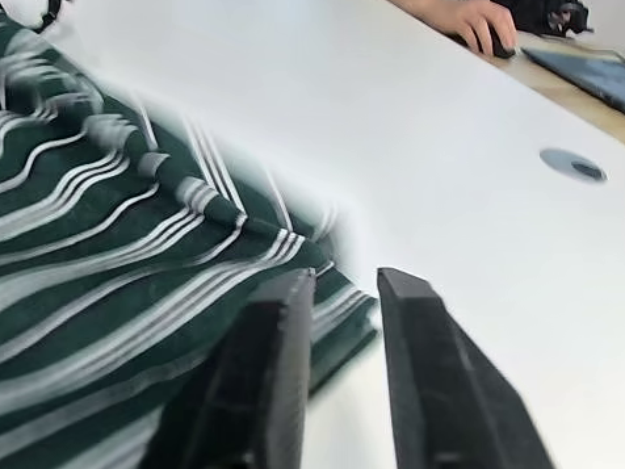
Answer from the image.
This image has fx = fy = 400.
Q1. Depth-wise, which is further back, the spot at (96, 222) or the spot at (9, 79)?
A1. The spot at (9, 79).

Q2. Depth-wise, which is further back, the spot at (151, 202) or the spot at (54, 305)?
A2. The spot at (151, 202).

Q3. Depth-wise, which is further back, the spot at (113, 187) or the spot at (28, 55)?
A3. The spot at (28, 55).

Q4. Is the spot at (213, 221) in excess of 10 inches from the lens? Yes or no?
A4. No.

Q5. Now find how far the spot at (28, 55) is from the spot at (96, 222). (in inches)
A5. Approximately 5.4 inches.

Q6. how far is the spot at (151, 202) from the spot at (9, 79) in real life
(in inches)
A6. Approximately 4.9 inches.

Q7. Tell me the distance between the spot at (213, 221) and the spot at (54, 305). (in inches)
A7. Approximately 2.9 inches.

